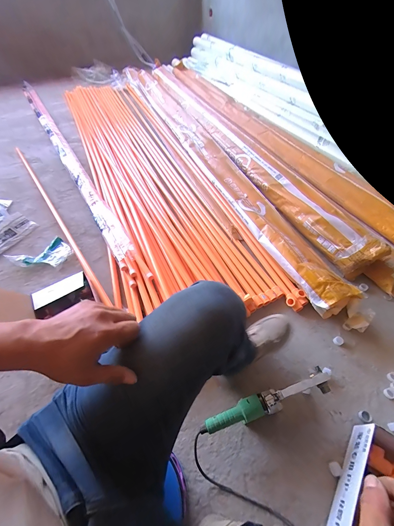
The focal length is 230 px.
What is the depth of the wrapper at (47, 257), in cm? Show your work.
Edge pixels: (3, 255), (72, 251)
Physical size ≈ 32.1 cm
Size in pixels = √((72 - 3)² + (255 - 251)²) = 69 px
Depth = focal length · physical size / size in pixels = 230 · 32.1 / 69 = 107.0 cm
